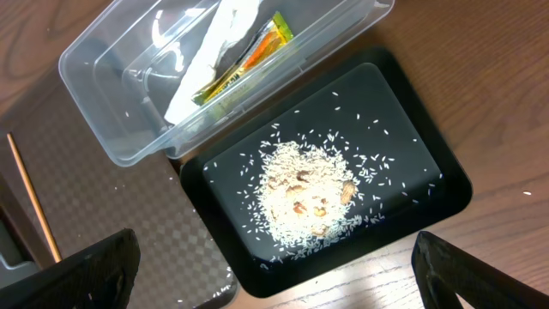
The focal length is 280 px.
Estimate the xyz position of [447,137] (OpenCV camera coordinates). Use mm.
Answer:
(185, -16, 292)

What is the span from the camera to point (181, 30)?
336 millimetres

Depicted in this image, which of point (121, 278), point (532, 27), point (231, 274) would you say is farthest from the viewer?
point (231, 274)

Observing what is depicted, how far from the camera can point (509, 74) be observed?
272 mm

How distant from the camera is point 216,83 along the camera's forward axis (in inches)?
12.48

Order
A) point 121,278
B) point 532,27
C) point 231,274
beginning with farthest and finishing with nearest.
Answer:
point 231,274
point 532,27
point 121,278

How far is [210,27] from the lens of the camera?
31.0cm

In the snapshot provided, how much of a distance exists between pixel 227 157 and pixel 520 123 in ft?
1.04

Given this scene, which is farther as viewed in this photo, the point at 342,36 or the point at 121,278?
the point at 342,36

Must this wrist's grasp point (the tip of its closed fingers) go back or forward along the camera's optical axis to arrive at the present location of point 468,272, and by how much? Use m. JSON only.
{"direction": "back", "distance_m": 0.026}

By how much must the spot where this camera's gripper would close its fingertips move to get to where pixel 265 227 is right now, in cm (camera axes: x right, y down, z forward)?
(-0.8, 5.9, 26.0)

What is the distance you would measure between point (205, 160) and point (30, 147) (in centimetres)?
29.9

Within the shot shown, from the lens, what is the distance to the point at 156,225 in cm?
39.3

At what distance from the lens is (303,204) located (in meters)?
0.34

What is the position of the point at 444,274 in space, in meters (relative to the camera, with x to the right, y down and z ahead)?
(0.049, 0.034, 0.078)

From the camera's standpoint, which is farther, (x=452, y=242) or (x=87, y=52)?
(x=452, y=242)

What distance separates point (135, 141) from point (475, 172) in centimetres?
36.4

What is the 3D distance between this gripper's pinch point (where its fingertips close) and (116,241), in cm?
4.9

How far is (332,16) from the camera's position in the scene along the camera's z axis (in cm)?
22.9

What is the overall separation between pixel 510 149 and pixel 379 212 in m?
0.14

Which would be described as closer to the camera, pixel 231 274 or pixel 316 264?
pixel 316 264

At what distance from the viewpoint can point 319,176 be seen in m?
0.33

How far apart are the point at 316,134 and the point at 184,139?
167mm

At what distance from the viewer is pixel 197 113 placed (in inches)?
9.69

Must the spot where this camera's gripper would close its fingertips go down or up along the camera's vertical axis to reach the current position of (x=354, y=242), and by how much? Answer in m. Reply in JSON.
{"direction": "down", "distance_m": 0.070}

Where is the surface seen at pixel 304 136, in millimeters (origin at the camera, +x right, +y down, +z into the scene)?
(38, -19, 328)

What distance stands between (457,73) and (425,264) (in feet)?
0.88
